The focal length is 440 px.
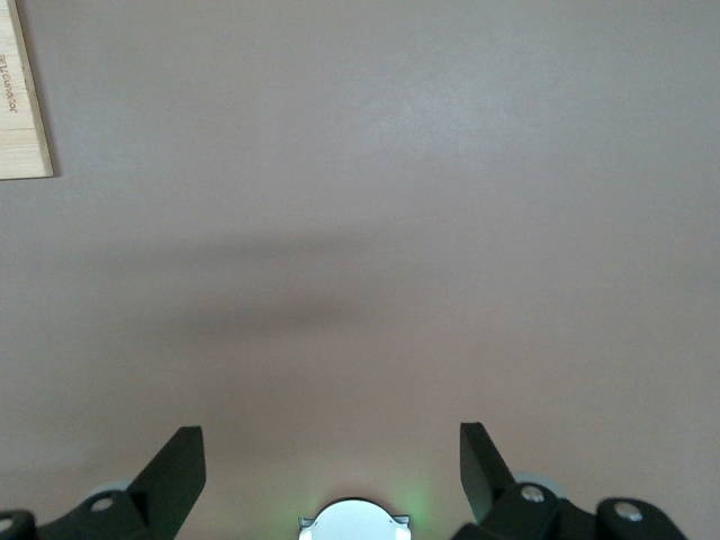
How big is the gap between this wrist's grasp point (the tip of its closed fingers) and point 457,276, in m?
0.495

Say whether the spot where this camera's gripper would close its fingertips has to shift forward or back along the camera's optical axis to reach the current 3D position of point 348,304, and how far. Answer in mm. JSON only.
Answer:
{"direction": "forward", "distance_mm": 484}

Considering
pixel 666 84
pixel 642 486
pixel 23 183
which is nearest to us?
pixel 666 84

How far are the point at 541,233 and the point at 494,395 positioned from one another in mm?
259

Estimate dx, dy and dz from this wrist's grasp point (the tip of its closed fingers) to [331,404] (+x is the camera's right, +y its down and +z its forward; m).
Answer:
(-0.039, 0.150, 0.524)

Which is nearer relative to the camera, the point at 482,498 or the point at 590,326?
the point at 482,498

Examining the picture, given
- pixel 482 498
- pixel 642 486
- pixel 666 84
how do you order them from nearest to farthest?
pixel 482 498, pixel 666 84, pixel 642 486

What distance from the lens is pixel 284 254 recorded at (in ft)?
2.074

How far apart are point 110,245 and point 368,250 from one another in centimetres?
37.9

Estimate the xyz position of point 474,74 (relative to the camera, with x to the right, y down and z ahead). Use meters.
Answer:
(0.146, -0.258, 0.567)

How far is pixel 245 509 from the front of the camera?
0.742 meters

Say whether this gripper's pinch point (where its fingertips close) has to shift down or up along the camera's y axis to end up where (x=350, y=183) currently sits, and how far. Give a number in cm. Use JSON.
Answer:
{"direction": "up", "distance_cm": 18.2}

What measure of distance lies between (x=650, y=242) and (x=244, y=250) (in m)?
0.581

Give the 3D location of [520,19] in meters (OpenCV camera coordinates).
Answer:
(0.201, -0.321, 0.550)

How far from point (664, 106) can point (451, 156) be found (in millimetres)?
285

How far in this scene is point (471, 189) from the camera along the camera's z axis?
60.3 cm

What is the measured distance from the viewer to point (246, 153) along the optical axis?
599 mm

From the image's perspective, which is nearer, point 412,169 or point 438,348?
point 412,169

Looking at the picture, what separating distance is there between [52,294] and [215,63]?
1.392 feet

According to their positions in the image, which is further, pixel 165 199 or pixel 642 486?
pixel 642 486

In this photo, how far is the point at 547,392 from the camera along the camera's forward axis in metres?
0.673

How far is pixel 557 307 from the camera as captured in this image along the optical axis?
0.640 meters

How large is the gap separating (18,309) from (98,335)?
12.6cm

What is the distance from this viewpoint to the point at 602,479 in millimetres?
708

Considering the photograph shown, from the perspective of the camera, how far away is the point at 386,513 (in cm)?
72.7

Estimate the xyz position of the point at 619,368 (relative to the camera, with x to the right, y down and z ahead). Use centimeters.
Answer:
(39.2, 14.8, 66.0)

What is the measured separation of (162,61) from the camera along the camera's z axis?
57.3 cm
